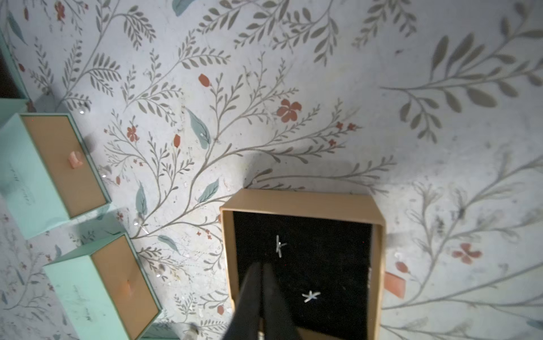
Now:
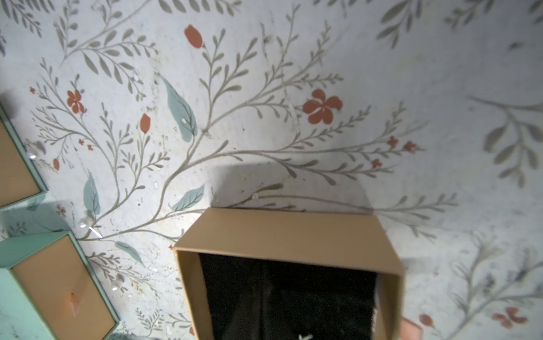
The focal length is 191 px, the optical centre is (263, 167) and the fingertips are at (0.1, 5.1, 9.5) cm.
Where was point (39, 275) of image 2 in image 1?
[107, 263]
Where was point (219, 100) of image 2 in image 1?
[223, 117]
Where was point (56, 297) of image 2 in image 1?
[118, 280]
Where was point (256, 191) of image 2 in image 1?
[254, 177]
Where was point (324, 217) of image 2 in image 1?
[303, 188]
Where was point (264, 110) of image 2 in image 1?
[252, 118]
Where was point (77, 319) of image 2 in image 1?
[132, 300]
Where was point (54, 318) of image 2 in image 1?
[117, 296]
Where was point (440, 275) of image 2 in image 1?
[401, 224]
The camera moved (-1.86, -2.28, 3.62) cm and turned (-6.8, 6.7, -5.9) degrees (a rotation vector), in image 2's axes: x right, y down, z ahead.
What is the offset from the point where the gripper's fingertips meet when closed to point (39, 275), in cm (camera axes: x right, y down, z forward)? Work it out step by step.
In image 1: (107, 263)
Lens distortion: small
With the camera's turn undone = (107, 263) rotated by (6.8, -6.7, 5.9) degrees = (66, 227)
Parallax in y = 227 − 275 = -48 px
Pixels from centre = 227 − 167 = 60 px
Depth = (focal length × move down − pixels from centre × move ahead) ÷ parallax = (191 × (-2.28) − 60 × 3.62) ÷ (-48) = (-435.48 − 217.2) ÷ (-48) = -652.68 ÷ (-48) = 13.6 cm
Right of the camera ≈ -16.0 cm
Down from the camera ≈ 7.3 cm
Offset = (right, down, depth) − fingertips = (-16.0, 7.3, 13.6) − (0.1, 5.1, 9.5) = (-16.1, 2.2, 4.1) cm
Between the fingers? no
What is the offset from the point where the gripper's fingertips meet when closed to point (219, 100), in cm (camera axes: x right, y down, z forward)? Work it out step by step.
In image 1: (223, 117)
Lens distortion: small
With the camera's turn undone = (223, 117) rotated by (6.8, -6.7, 5.9) degrees = (204, 84)
Parallax in y = 84 − 100 = -16 px
Pixels from centre = 84 − 167 = -83 px
Depth = (focal length × move down − pixels from centre × move ahead) ÷ parallax = (191 × (-2.28) − (-83) × 3.62) ÷ (-16) = (-435.48 − (-300.46)) ÷ (-16) = -135.02 ÷ (-16) = 8.4 cm
Right of the camera ≈ -1.9 cm
Down from the camera ≈ -2.7 cm
Offset = (right, down, depth) − fingertips = (-1.9, -2.7, 8.4) − (0.1, 5.1, 9.5) = (-2.0, -7.8, -1.1) cm
Between the fingers? no
